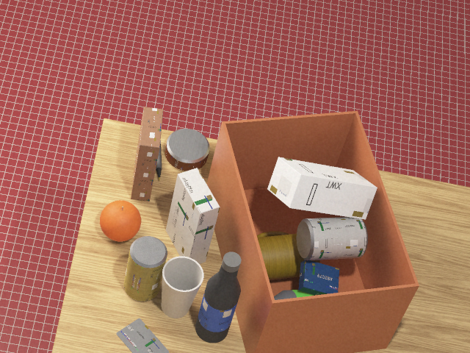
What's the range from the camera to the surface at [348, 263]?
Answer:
2.44 m.
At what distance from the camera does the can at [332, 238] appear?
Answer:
2.26 m.
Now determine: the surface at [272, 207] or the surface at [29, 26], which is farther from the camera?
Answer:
The surface at [29, 26].
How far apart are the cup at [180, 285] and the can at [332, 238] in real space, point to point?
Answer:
0.29 m.
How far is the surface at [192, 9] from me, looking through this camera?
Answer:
3.89 m.
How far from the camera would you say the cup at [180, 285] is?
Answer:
2.32 m.
